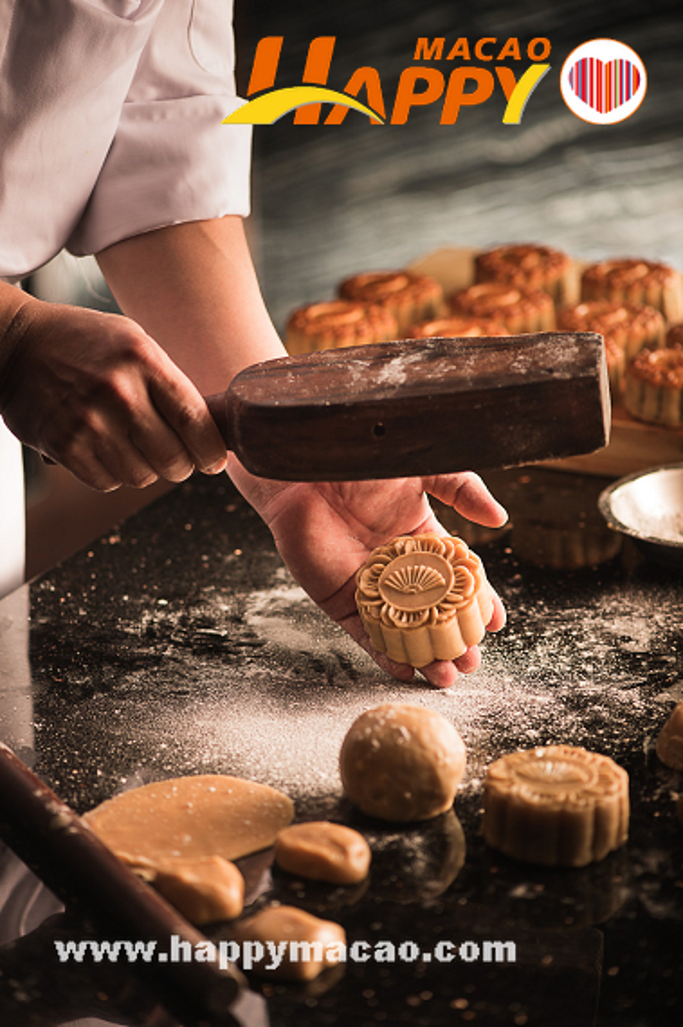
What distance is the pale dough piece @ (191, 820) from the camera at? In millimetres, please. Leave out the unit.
742
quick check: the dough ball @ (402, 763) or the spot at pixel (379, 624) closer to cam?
dough ball @ (402, 763)
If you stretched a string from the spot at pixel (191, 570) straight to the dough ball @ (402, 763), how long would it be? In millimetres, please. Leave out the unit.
312
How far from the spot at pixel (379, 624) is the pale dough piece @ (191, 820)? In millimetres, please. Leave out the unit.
166
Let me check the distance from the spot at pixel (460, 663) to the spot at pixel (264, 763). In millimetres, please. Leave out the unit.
134
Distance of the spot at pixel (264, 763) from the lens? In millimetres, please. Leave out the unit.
796
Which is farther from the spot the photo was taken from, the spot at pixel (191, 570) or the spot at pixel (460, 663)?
spot at pixel (191, 570)
